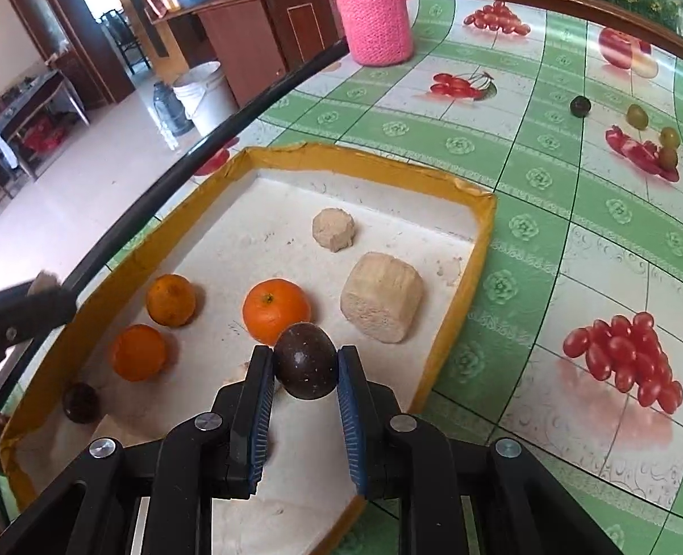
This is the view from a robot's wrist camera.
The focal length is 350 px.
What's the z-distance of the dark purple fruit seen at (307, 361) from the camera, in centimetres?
11.5 cm.
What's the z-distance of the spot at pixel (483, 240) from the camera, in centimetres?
15.1 cm.
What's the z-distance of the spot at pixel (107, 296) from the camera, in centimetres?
18.9 cm.
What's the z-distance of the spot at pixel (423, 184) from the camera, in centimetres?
18.3 cm.
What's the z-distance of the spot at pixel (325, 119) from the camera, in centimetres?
30.3 cm.
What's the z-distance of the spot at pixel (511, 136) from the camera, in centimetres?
24.7 cm.
